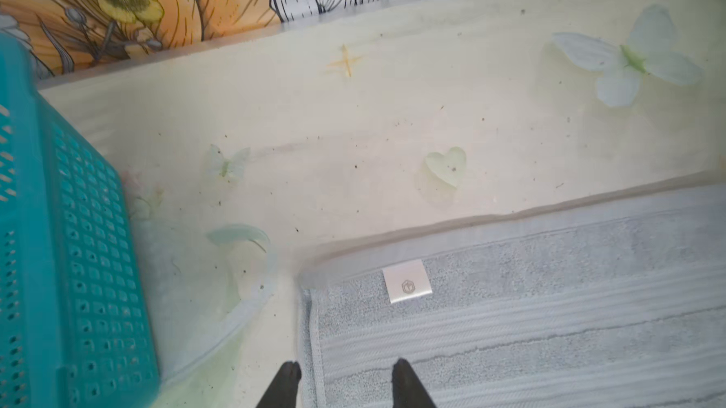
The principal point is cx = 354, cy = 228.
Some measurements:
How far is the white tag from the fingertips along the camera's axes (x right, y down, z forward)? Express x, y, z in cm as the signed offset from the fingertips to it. 4.7, -1.1, 11.7
